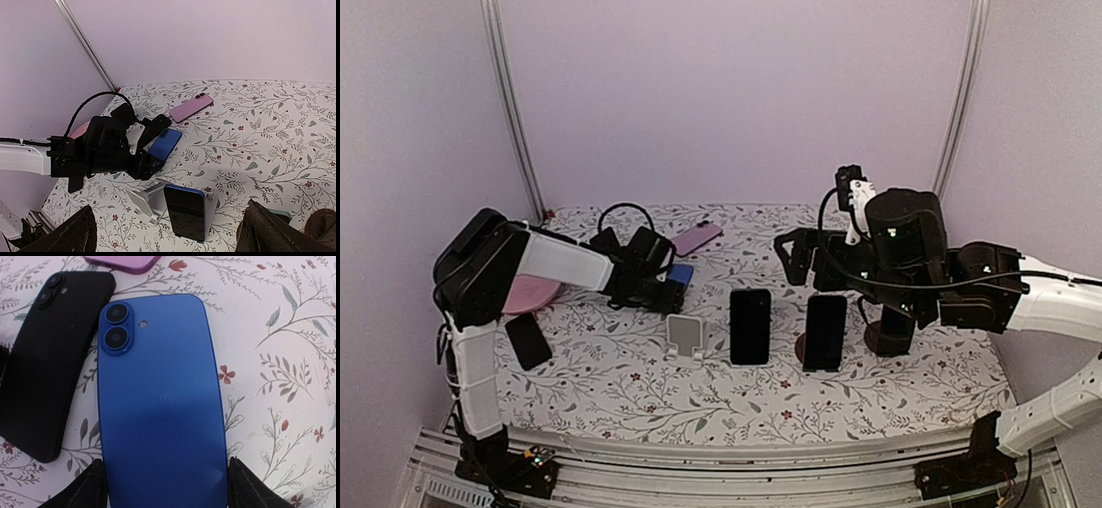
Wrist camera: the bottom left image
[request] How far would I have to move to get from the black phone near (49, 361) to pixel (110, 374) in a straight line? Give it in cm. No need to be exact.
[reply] 5 cm
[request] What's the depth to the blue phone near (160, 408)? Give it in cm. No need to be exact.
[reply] 10 cm
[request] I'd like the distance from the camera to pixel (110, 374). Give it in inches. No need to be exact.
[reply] 4 in
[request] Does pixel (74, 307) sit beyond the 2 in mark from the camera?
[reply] yep
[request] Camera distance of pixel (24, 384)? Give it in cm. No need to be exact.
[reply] 10 cm
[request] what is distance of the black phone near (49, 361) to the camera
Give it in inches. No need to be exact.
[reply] 4 in
